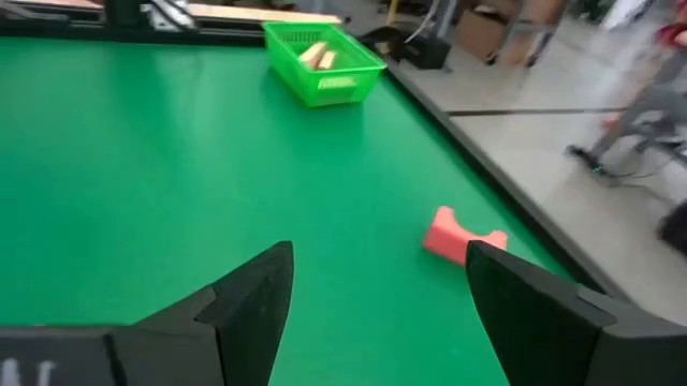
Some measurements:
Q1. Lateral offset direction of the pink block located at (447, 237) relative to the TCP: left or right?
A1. right

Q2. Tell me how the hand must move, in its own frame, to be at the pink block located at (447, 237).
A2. right: 0.077 m, then down: 0.082 m, then forward: 0.169 m

